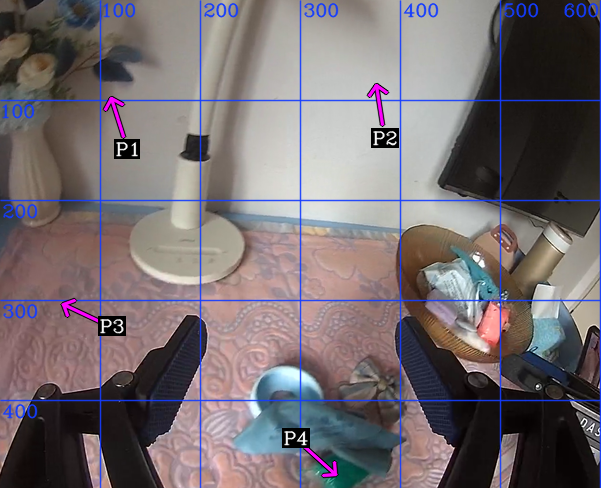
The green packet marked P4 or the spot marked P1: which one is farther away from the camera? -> the spot marked P1
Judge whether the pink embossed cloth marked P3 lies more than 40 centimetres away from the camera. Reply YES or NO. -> NO
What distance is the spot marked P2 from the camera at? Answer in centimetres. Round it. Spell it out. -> thirty-nine centimetres
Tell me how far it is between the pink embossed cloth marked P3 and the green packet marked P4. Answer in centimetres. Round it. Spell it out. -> thirty-two centimetres
